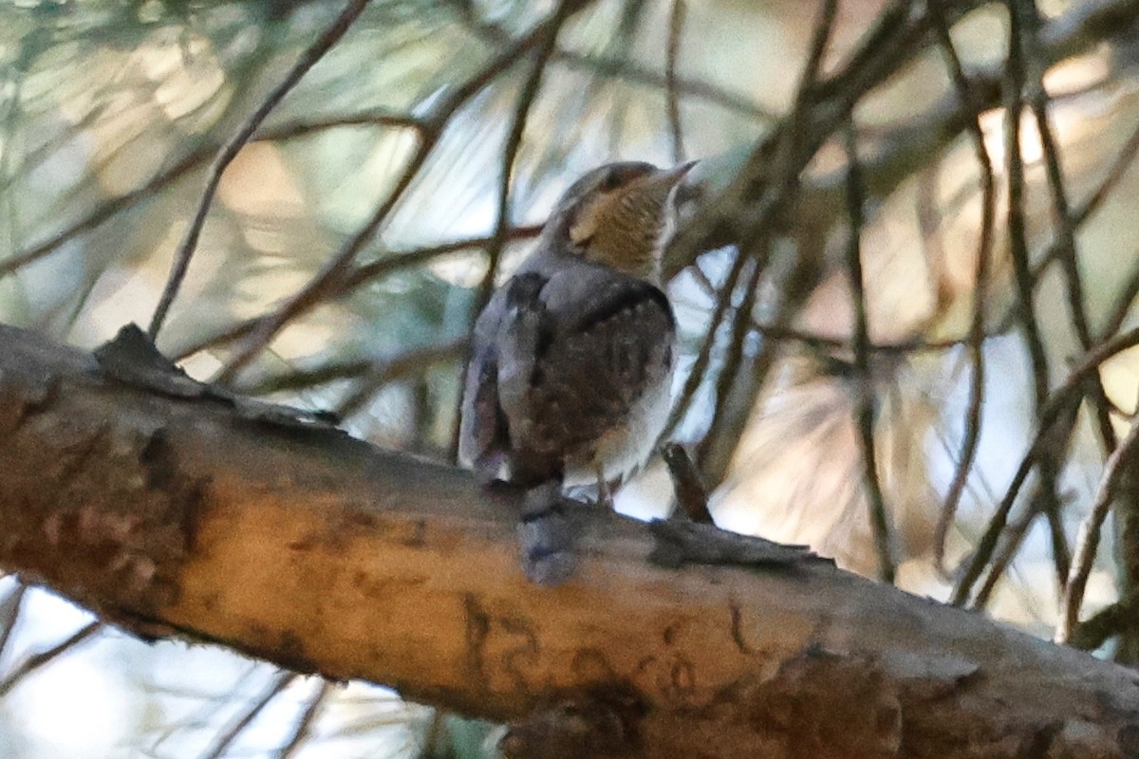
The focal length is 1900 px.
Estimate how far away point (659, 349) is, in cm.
65.6
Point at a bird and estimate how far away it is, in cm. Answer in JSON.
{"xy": [575, 353], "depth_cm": 63.2}
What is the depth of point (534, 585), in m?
0.50
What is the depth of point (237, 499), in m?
0.51
